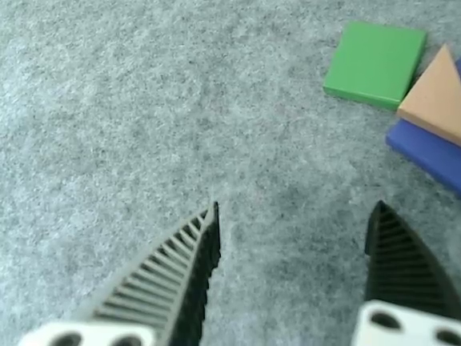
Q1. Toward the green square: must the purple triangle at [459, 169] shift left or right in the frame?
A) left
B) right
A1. A

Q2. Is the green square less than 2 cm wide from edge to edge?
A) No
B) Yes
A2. A

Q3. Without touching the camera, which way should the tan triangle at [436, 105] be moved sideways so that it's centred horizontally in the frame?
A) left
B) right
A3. A

